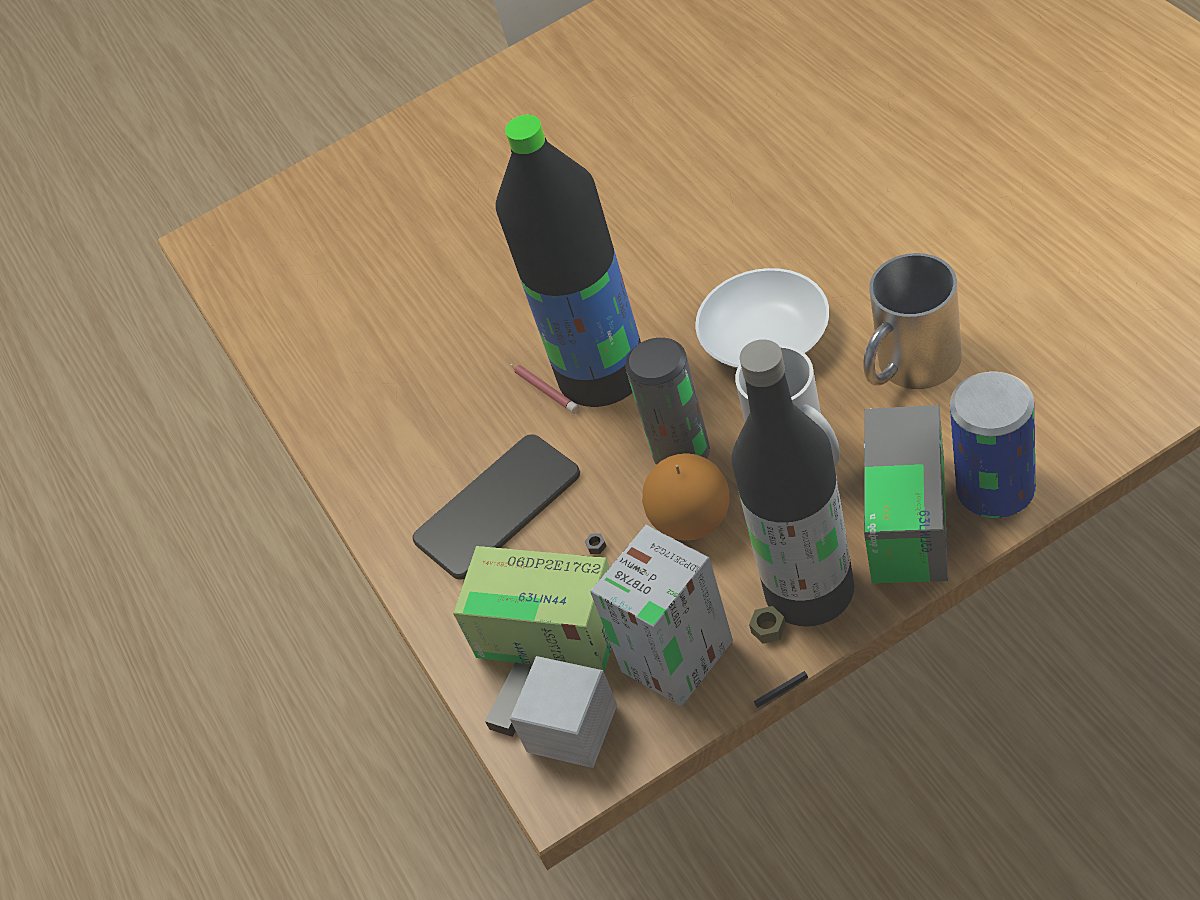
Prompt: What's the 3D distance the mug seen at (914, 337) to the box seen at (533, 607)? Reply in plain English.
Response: Straight-line distance, the mug seen at (914, 337) to the box seen at (533, 607): 41 centimetres.

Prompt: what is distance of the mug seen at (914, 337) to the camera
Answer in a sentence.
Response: The distance from the camera to the mug seen at (914, 337) is 147 centimetres.

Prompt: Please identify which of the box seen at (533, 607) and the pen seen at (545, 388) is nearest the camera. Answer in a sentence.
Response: Looking at the box seen at (533, 607) and the pen seen at (545, 388), the camera sits closer to the box.

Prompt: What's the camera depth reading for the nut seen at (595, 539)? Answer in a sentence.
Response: The distance between the lens and the nut seen at (595, 539) is 149 centimetres.

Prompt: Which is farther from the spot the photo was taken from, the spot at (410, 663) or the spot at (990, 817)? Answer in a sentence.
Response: In terms of distance to the camera, between the spot at (410, 663) and the spot at (990, 817) the larger belongs to the spot at (410, 663).

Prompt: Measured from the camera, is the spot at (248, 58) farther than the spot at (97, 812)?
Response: yes

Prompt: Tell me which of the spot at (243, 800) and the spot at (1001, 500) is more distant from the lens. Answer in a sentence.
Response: Of the spot at (243, 800) and the spot at (1001, 500), the one sitting further away is the spot at (243, 800).

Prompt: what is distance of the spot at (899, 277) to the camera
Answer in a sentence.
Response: The range from the camera to the spot at (899, 277) is 151 centimetres.

